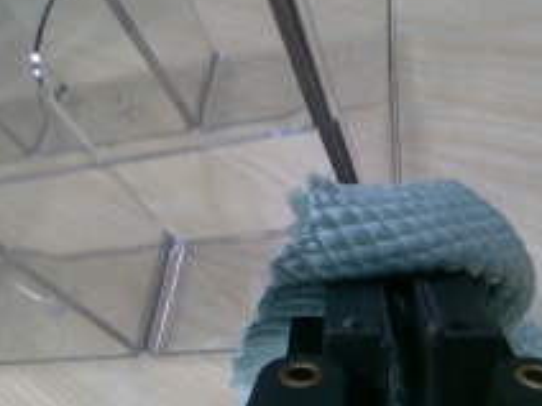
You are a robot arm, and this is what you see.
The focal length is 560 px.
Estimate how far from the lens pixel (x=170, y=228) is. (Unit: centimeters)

20.7

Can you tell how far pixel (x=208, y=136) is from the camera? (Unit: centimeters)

23.4

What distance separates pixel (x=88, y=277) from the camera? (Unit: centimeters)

20.4

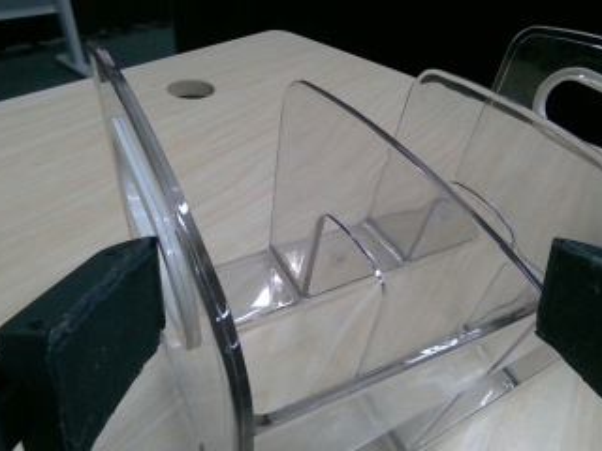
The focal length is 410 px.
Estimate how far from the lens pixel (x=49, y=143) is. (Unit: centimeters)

33.8

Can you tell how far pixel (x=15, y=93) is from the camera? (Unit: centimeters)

168.1

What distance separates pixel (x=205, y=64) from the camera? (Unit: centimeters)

49.2

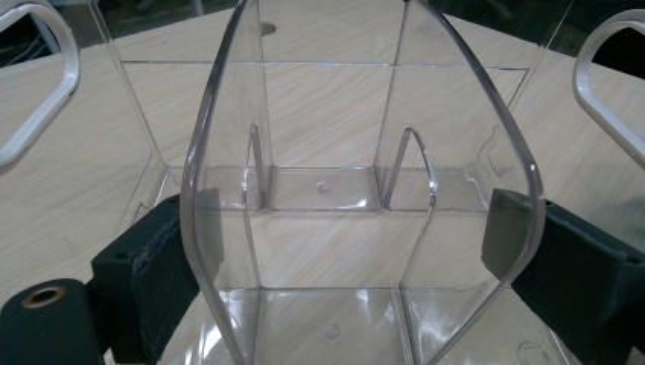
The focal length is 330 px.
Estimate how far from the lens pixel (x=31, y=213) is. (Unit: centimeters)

21.7

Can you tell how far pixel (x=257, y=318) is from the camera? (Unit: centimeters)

17.4

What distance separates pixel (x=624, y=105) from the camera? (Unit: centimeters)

32.8

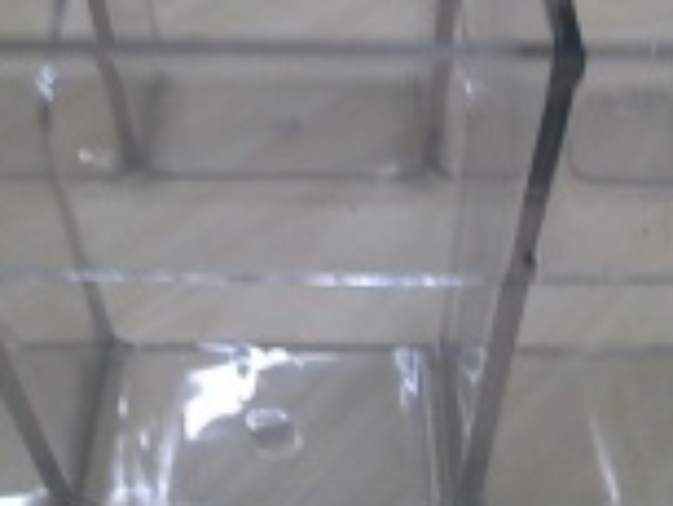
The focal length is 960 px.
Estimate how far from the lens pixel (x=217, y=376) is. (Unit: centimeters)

22.2

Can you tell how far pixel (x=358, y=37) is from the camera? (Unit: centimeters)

30.7

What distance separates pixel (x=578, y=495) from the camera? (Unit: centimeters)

20.2

